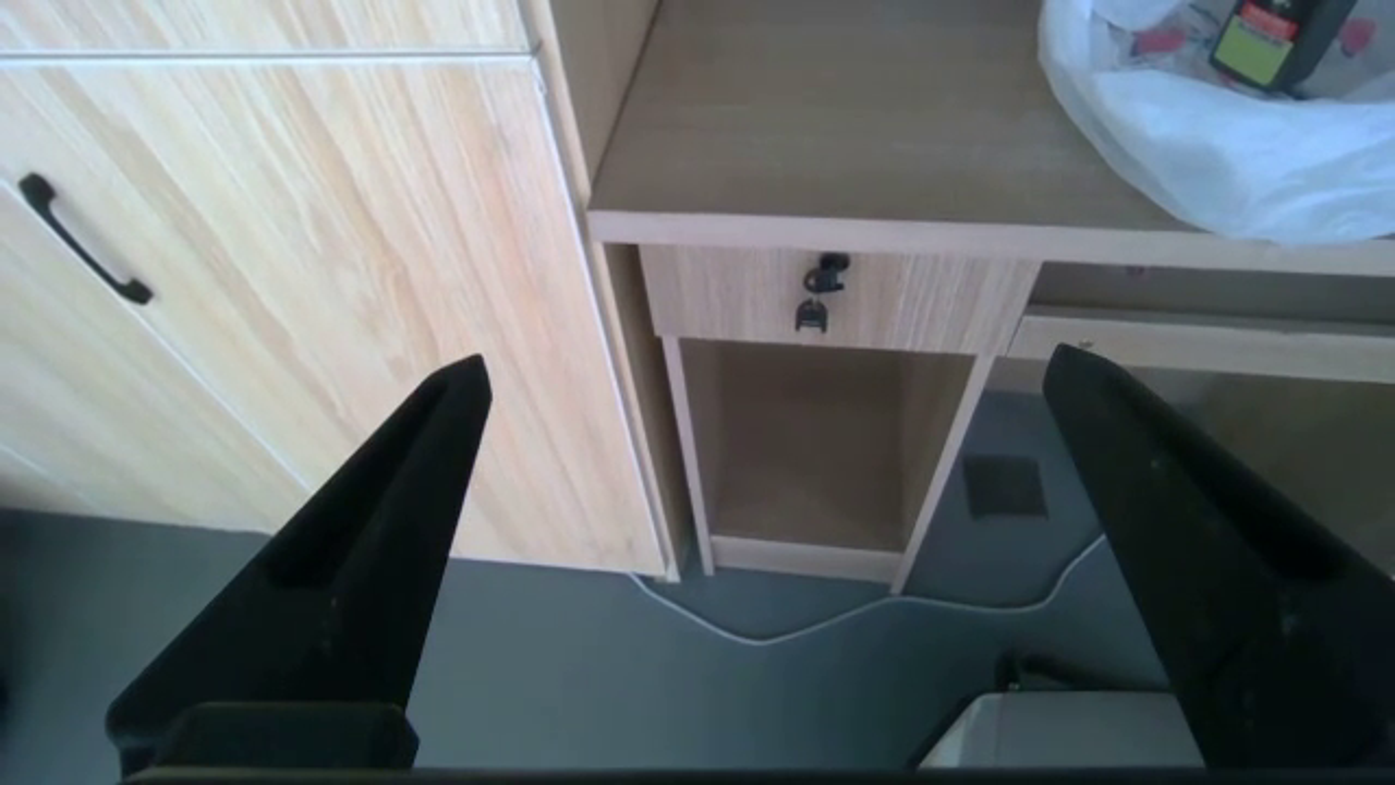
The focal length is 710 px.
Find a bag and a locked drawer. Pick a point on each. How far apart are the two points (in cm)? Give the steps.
Bag: pixel (1267, 166), depth ≈ 44.7 cm
Locked drawer: pixel (864, 302), depth ≈ 56.5 cm
Offset in the image plane ≈ 23.9 cm
Depth offset = 56.5 − 44.7 = 11.8 cm
Total distance = √(offset in the image plane² + depth offset²) = √(23.9² + 11.8²) = 26.7 cm
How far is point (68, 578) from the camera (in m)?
1.077
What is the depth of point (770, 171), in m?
0.531
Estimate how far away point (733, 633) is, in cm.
102.5
